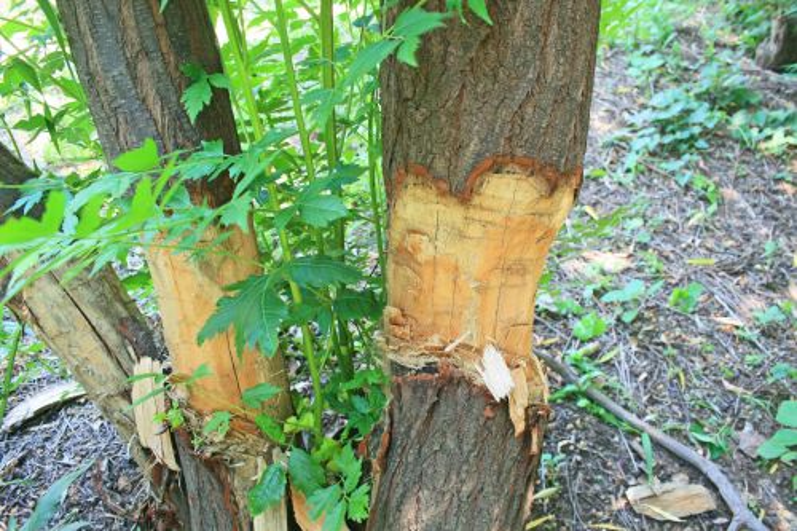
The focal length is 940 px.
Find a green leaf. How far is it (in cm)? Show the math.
Position in the image: (249, 316)
Edge pixels: (196, 338), (284, 302)
Apparent size = √((284 - 196)² + (338 - 302)²) = 95 px
Actual size ≈ 8.4 cm
Distance from the camera = focal length · actual size / apparent size = 940 · 8.4 / 95 = 83.1 cm
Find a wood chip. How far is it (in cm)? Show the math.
Position in the image: (149, 413)
Edge pixels: (141, 359), (169, 468)
Apparent size = √((169 - 141)² + (468 - 359)²) = 113 px
Actual size ≈ 12.3 cm
Distance from the camera = focal length · actual size / apparent size = 940 · 12.3 / 113 = 102.3 cm
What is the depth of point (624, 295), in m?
1.503
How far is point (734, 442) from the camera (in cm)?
128.3
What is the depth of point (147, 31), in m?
0.859
